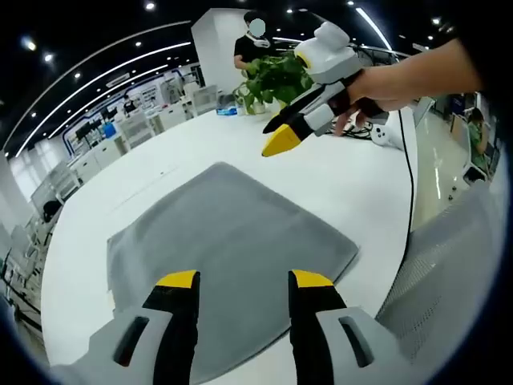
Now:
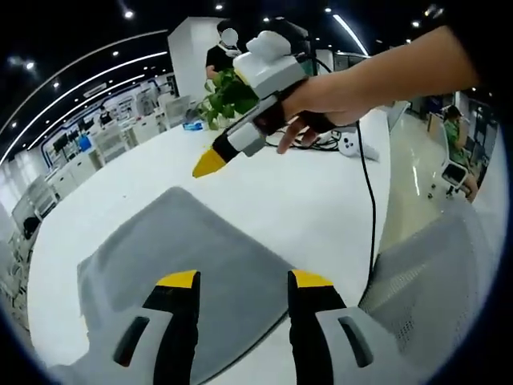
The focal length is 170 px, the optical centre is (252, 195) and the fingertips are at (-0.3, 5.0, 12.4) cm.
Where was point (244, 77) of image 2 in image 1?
[311, 63]
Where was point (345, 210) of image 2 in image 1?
[382, 191]
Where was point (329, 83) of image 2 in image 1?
[385, 74]
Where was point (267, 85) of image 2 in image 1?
[334, 71]
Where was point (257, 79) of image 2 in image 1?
[325, 65]
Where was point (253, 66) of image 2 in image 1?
[322, 53]
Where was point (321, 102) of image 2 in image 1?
[377, 90]
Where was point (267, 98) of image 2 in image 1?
[335, 83]
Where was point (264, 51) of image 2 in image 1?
[332, 41]
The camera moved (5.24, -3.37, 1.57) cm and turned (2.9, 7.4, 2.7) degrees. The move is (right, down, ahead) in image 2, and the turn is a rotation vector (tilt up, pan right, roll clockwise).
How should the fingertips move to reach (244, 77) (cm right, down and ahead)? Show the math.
In image 1: (311, 63)
Lens distortion: too large to triangulate
Estimated depth ≈ 16.3 cm
Right of the camera ≈ -1.0 cm
Down from the camera ≈ -13.7 cm
From the fingertips = (right, down, depth) - fingertips = (-1.0, -13.7, 16.3) - (-0.3, 5.0, 12.4) = (-0.7, -18.7, 3.9) cm
Between the fingers? no
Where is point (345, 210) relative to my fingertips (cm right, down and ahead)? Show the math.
In image 1: (382, 191)
Lens distortion: too large to triangulate
Estimated depth ≈ 29.1 cm
Right of the camera ≈ 17.8 cm
Down from the camera ≈ 2.9 cm
From the fingertips = (right, down, depth) - fingertips = (17.8, 2.9, 29.1) - (-0.3, 5.0, 12.4) = (18.1, -2.1, 16.7) cm
Between the fingers? no
